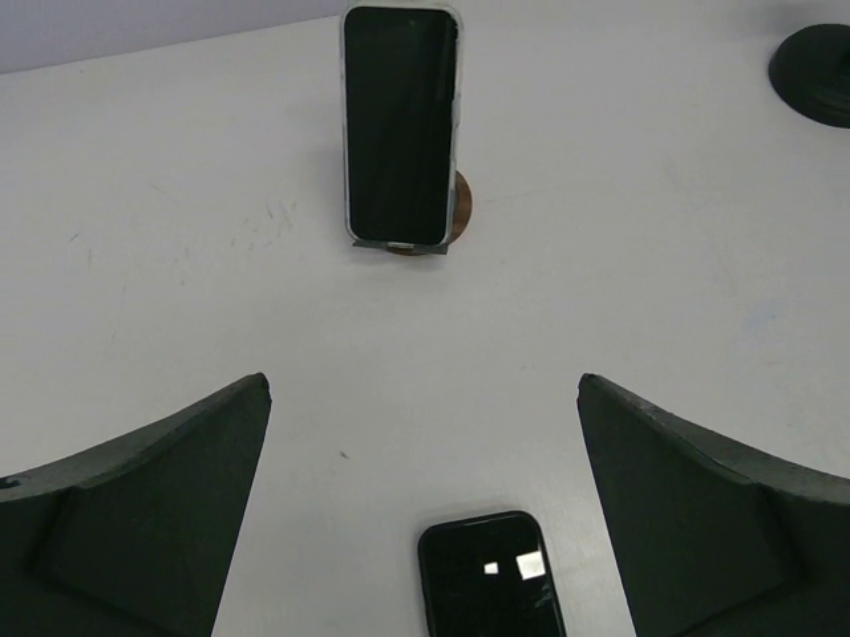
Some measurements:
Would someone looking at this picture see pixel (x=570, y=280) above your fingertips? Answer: Yes.
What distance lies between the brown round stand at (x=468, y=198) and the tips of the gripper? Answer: The fingertips are 294 mm from the brown round stand.
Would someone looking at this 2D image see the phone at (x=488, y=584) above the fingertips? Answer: No.
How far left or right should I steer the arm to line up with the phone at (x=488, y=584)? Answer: Looks like 36 mm to the right.
